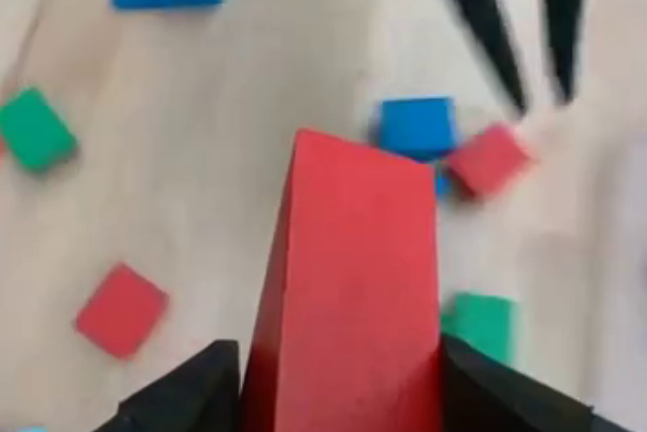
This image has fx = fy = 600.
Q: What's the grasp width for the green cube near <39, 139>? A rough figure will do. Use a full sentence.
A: To grasp the green cube near <39, 139>, the gripper must open about 3 cm.
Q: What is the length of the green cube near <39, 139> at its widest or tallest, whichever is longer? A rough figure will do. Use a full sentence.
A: Tip to tip, the green cube near <39, 139> measures about 4 cm.
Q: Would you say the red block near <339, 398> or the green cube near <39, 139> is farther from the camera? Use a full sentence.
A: Between the red block near <339, 398> and the green cube near <39, 139>, the object deeper in the scene is the green cube.
